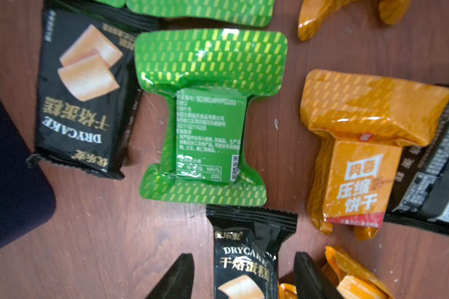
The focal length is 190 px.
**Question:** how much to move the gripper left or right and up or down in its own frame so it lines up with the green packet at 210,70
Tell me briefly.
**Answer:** Shift 0.7 inches left and 3.3 inches up.

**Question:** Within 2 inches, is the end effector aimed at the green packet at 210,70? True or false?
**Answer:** false

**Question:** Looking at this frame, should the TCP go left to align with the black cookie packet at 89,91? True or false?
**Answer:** true

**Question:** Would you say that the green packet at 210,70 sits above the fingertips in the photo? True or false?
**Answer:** True.

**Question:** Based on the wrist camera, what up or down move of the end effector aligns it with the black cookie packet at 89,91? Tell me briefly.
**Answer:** It's 3.0 inches up.

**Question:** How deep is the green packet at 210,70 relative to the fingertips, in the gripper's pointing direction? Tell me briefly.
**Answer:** 1.1 inches or so.

